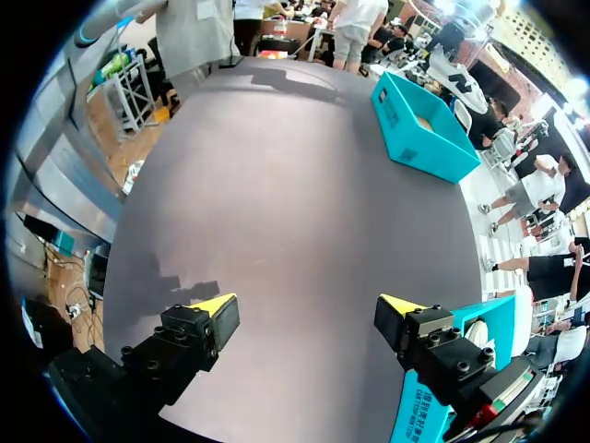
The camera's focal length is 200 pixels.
Pixel (230, 218) — depth? Answer in a sentence.
Answer: In this image, the depth of pixel (230, 218) is roughly 33.6 cm.
hey which is further back, pixel (385, 380) or pixel (406, 340)
Answer in a sentence.
Answer: Checking pixel (385, 380) against pixel (406, 340), the farther from the camera turns out to be pixel (385, 380).
Out of pixel (182, 208) and pixel (277, 87), which is closer in? Answer in a sentence.
Answer: In this photo, of pixel (182, 208) and pixel (277, 87), the one closer to the camera is pixel (182, 208).
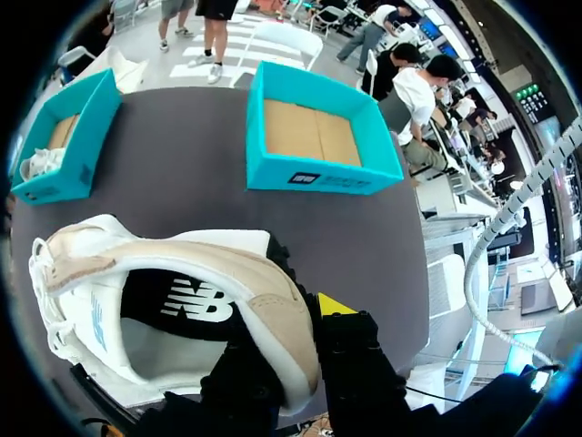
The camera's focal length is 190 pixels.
Pixel (409, 370) — depth? Answer in a sentence.
Answer: In this image, the depth of pixel (409, 370) is roughly 137.3 cm.
hey which is further back, pixel (338, 110) or pixel (223, 204)
Answer in a sentence.
Answer: Checking pixel (338, 110) against pixel (223, 204), the farther from the camera turns out to be pixel (338, 110).
Out of pixel (382, 340) and pixel (380, 174), which is closer in? Answer in a sentence.
Answer: In this photo, of pixel (382, 340) and pixel (380, 174), the one closer to the camera is pixel (380, 174).
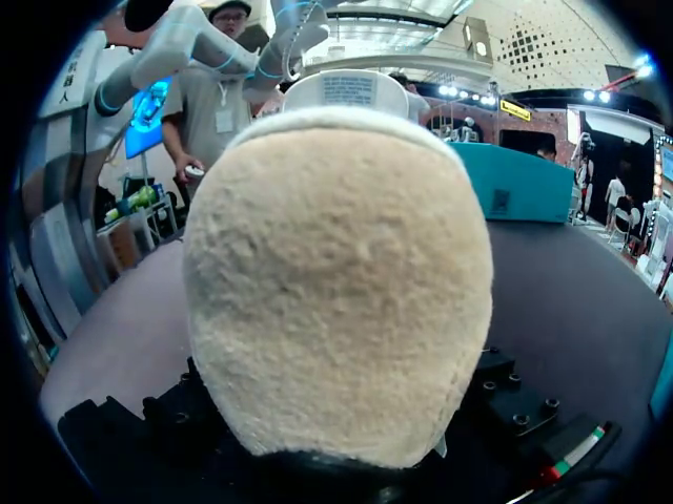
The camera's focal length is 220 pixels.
Pixel (519, 125) — depth? Answer in a sentence.
Answer: In this image, the depth of pixel (519, 125) is roughly 382.9 cm.
hey which is further back, pixel (419, 75) or pixel (390, 407)
Answer in a sentence.
Answer: Checking pixel (419, 75) against pixel (390, 407), the farther from the camera turns out to be pixel (419, 75).
Out of pixel (503, 204) and pixel (212, 131), which is closer in? Answer in a sentence.
Answer: In this photo, of pixel (503, 204) and pixel (212, 131), the one closer to the camera is pixel (503, 204).
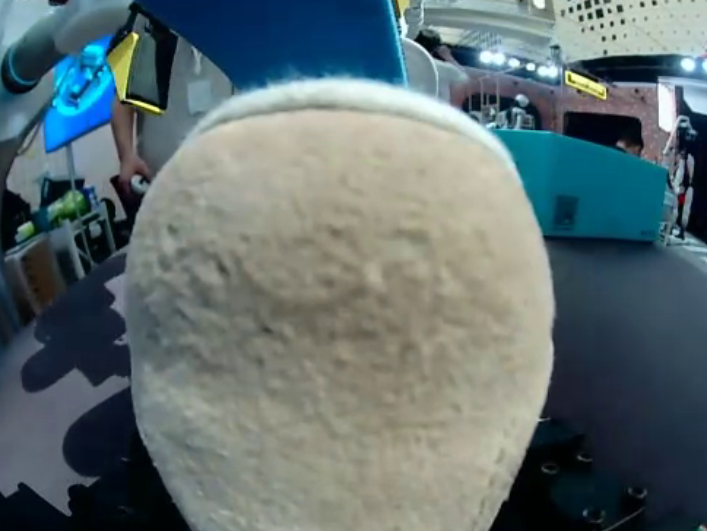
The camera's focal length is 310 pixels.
Pixel (300, 247) — depth? Answer in a sentence.
Answer: In this image, the depth of pixel (300, 247) is roughly 4.4 cm.
hey which is further back, pixel (105, 187) or pixel (108, 408)
Answer in a sentence.
Answer: Checking pixel (105, 187) against pixel (108, 408), the farther from the camera turns out to be pixel (105, 187).
Out of pixel (570, 129) and pixel (116, 325), which is closer in? Answer in a sentence.
Answer: In this photo, of pixel (570, 129) and pixel (116, 325), the one closer to the camera is pixel (116, 325).
